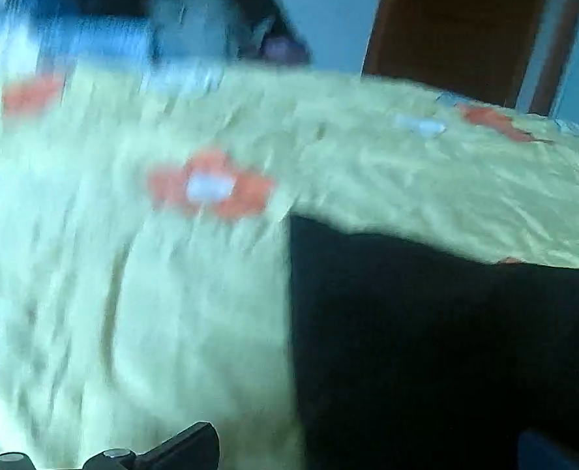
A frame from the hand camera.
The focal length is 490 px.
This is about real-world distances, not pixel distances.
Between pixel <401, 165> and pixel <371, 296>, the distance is 8.8 in.
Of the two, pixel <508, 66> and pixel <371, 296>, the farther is pixel <508, 66>.
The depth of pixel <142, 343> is 7.3 in.
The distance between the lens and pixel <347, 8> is 89.9 in.
